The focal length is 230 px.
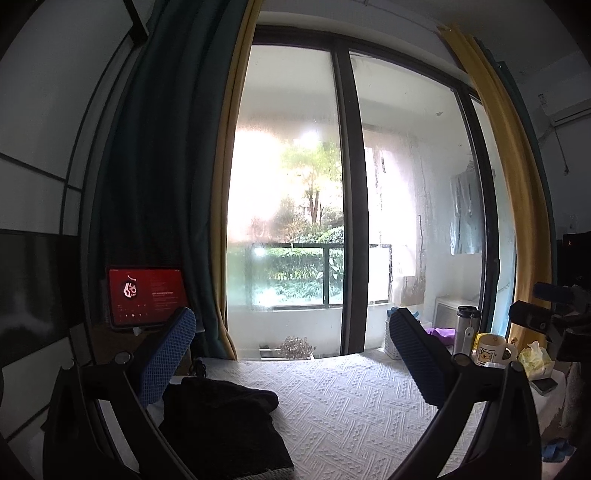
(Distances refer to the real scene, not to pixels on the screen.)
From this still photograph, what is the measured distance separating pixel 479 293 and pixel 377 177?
2.887ft

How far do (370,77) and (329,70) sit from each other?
19.1 cm

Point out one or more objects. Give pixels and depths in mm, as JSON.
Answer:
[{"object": "tablet", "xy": [145, 296], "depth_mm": 501}, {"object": "garment", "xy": [220, 426], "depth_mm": 280}, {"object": "cloth", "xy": [351, 400], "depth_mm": 430}]

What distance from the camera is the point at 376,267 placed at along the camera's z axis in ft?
2.56

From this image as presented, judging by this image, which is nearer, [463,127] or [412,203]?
[412,203]

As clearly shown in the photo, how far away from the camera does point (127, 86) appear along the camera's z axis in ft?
1.48

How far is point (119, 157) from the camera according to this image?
49.4 centimetres

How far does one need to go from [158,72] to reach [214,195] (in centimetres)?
49.5

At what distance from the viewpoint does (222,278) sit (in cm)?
59.5

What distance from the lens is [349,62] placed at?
798mm

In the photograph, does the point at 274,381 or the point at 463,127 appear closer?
the point at 274,381

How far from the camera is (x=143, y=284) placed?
0.51m

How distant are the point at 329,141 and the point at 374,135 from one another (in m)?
0.19

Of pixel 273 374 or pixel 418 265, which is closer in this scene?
pixel 273 374

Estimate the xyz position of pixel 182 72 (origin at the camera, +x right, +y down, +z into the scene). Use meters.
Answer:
(-0.345, -0.520, 0.505)

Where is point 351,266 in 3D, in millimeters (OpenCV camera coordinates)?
(188, 87, 753)

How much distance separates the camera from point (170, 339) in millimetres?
80

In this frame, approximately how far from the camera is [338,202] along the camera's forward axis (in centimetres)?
79.8
